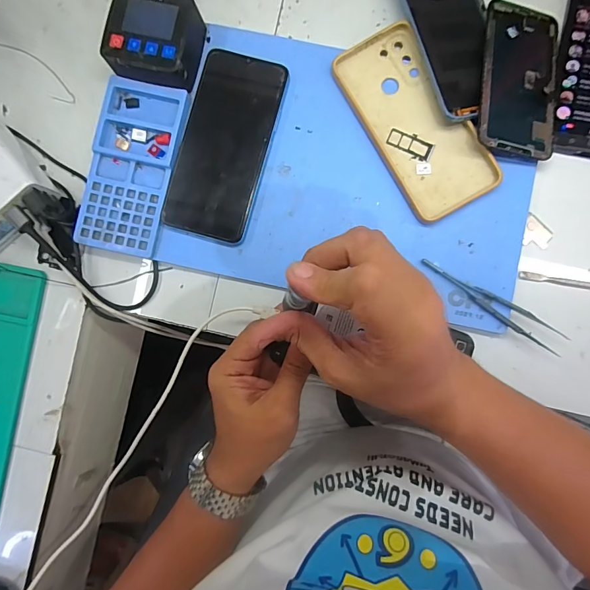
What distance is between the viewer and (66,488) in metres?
0.383

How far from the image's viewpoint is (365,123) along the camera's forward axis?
33.2cm

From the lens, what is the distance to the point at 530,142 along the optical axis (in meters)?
0.304

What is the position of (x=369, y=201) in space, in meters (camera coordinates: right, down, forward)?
(0.067, -0.082, 0.329)

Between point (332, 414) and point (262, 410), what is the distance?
220 millimetres

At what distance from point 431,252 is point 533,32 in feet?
0.714

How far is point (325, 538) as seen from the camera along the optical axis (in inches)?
11.20

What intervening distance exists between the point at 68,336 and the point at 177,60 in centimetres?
25.9

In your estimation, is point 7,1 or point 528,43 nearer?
point 528,43

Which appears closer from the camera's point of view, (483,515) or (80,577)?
(483,515)

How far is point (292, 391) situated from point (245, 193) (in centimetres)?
17.3

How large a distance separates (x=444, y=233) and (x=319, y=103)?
6.36 inches

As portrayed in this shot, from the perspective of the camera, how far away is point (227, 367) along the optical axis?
28.9 centimetres

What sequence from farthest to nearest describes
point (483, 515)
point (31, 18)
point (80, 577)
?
point (80, 577)
point (31, 18)
point (483, 515)

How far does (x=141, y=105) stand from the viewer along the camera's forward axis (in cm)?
35.3

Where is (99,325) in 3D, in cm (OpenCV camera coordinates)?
(-18.9, 3.0, 38.4)

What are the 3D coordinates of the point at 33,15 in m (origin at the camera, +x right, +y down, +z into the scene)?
(-0.249, -0.268, 0.387)

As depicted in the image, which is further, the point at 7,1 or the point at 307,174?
the point at 7,1

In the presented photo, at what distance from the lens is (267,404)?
282 mm

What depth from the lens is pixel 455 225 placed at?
1.047ft

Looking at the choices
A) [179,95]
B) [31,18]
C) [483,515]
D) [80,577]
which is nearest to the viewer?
[483,515]

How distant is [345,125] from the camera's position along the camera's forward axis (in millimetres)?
335

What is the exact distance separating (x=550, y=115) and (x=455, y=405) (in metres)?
0.266
